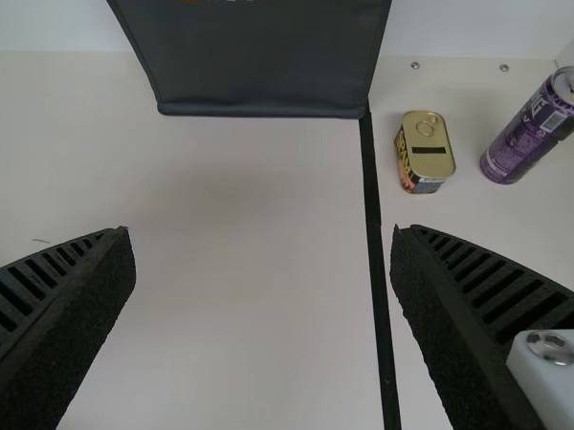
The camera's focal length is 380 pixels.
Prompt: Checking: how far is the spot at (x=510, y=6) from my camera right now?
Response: 51.2 cm.

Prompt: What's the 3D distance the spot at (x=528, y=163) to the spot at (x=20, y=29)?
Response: 73.1 cm.

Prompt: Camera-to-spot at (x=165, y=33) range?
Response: 41.7 cm.

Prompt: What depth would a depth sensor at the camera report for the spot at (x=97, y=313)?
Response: 9.1 cm.

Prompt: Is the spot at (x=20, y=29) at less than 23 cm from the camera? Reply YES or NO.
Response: NO.

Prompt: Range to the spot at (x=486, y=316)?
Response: 7.5 cm.

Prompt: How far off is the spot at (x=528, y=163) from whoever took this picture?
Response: 44.5 cm.

